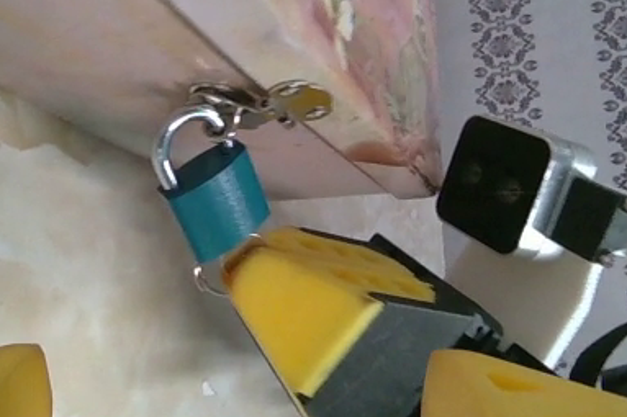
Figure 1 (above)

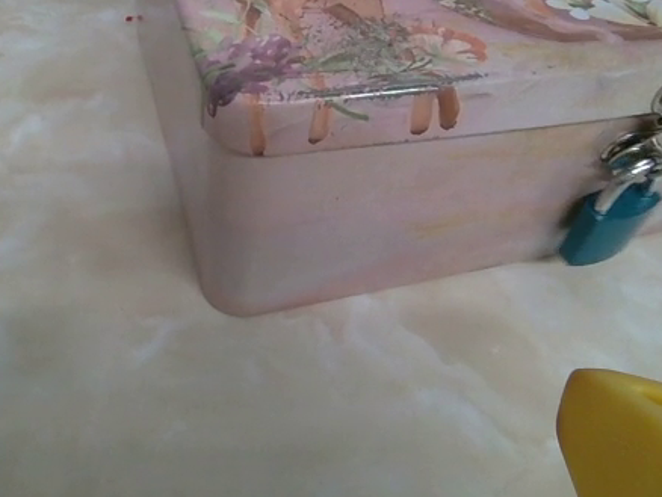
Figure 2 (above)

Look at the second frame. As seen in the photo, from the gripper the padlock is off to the right.
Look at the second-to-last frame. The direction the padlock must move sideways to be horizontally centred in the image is right.
